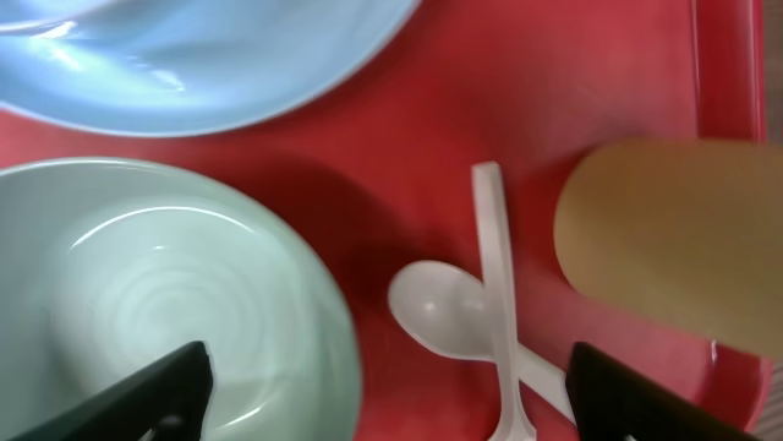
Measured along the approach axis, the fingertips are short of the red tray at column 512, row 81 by 8.8 cm.
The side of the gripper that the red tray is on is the right.
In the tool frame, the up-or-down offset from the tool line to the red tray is 5.4 cm up.
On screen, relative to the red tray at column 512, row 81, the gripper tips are lower.
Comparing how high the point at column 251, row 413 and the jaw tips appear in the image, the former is lower.
